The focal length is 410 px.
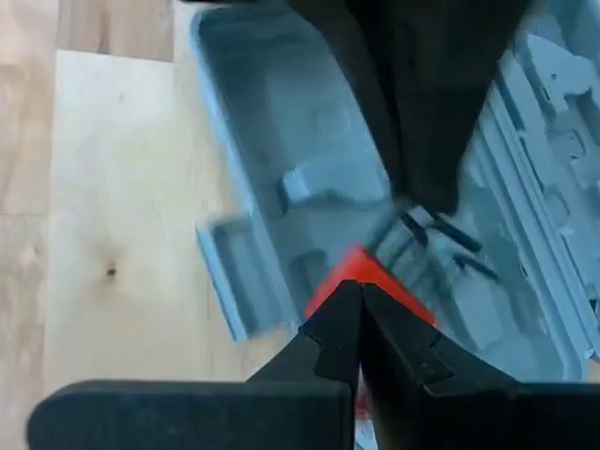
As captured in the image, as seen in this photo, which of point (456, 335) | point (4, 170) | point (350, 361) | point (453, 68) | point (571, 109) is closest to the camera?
point (350, 361)

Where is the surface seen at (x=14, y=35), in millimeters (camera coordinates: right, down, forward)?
(-109, -73, 160)

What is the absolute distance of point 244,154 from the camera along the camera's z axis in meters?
0.170

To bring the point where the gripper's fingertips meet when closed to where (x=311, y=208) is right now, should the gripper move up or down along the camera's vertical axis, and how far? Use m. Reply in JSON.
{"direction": "up", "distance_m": 0.027}

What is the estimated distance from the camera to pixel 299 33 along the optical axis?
0.612ft

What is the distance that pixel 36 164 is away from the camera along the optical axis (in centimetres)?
15.1

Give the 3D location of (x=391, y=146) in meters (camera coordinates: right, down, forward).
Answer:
(0.026, -0.022, 0.112)

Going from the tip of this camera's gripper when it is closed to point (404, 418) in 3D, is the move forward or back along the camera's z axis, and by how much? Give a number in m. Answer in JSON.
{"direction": "back", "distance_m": 0.045}

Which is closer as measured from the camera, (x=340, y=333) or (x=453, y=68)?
(x=340, y=333)

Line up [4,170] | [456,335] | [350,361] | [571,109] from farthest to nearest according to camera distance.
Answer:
[571,109], [456,335], [4,170], [350,361]

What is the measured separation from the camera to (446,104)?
0.329ft

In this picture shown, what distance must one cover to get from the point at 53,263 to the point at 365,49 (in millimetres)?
126

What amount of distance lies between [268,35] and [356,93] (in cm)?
9.0

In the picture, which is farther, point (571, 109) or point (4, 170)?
point (571, 109)

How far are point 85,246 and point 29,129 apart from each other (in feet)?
0.160

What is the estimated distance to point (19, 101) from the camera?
15.5 cm

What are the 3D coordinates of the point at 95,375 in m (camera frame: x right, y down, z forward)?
(-0.070, 0.052, 0.141)

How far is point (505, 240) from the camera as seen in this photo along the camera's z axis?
0.635 feet

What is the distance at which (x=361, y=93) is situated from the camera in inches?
4.41

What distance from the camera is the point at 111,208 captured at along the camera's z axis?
0.155 metres

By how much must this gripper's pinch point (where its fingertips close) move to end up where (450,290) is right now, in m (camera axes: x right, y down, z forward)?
(0.053, 0.010, 0.072)

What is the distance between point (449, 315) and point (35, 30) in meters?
0.208

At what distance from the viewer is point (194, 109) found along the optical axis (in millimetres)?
173

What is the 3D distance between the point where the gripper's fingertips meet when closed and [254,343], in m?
0.065

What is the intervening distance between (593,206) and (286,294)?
185 millimetres

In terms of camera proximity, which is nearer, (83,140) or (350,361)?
(350,361)

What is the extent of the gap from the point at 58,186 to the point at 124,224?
0.087 ft
